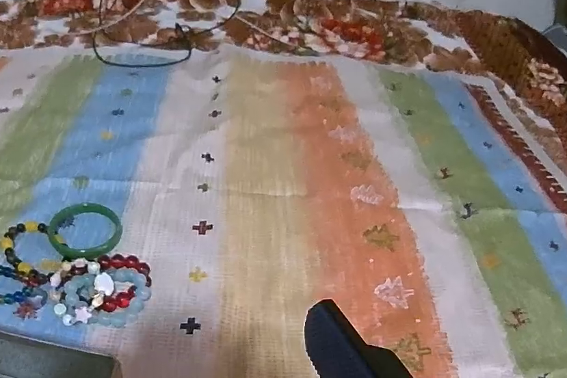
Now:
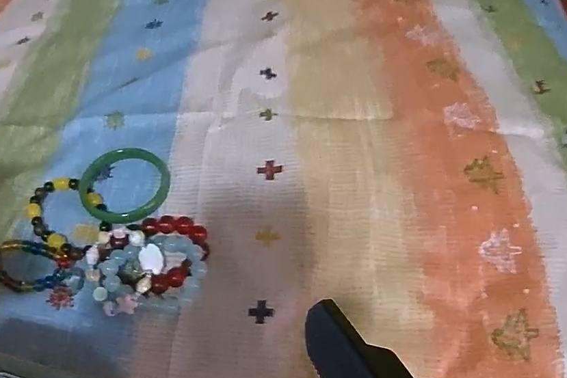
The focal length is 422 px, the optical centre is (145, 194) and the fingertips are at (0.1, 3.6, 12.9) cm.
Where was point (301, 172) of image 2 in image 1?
[228, 231]
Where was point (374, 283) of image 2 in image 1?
[282, 312]
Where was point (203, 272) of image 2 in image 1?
[145, 295]
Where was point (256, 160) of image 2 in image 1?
[192, 220]
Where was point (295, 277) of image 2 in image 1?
[219, 303]
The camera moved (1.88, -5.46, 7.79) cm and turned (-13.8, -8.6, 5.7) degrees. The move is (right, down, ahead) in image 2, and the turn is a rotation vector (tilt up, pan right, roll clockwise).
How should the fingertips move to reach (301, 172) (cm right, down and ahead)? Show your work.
Same point in image 1: (228, 231)
Lens distortion: small
Without the rotation = (228, 231) rotated by (13.8, 8.6, -5.7) degrees = (296, 116)
Parallax in y = 116 − 172 = -56 px
Pixels from centre = 116 − 194 = -78 px
Depth = (focal length × move down − pixels from centre × move ahead) ÷ parallax = (422 × (-5.46) − (-78) × 7.79) ÷ (-56) = (-2304.12 − (-607.62)) ÷ (-56) = -1696.5 ÷ (-56) = 30.3 cm
Right of the camera ≈ 11.8 cm
Down from the camera ≈ -1.7 cm
Offset = (right, down, depth) − fingertips = (11.8, -1.7, 30.3) − (0.1, 3.6, 12.9) = (11.7, -5.3, 17.4) cm
Between the fingers? no
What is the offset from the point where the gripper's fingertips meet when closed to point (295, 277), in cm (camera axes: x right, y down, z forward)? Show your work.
Same point in image 1: (219, 303)
Lens distortion: small
Without the rotation = (219, 303) rotated by (13.8, 8.6, -5.7) degrees = (289, 190)
Parallax in y = 190 − 277 = -87 px
Pixels from centre = 190 − 194 = -4 px
Depth = (focal length × move down − pixels from centre × move ahead) ÷ parallax = (422 × (-5.46) − (-4) × 7.79) ÷ (-87) = (-2304.12 − (-31.16)) ÷ (-87) = -2272.96 ÷ (-87) = 26.1 cm
Right of the camera ≈ 9.9 cm
Down from the camera ≈ 5.4 cm
Offset = (right, down, depth) − fingertips = (9.9, 5.4, 26.1) − (0.1, 3.6, 12.9) = (9.8, 1.8, 13.2) cm
Between the fingers? no
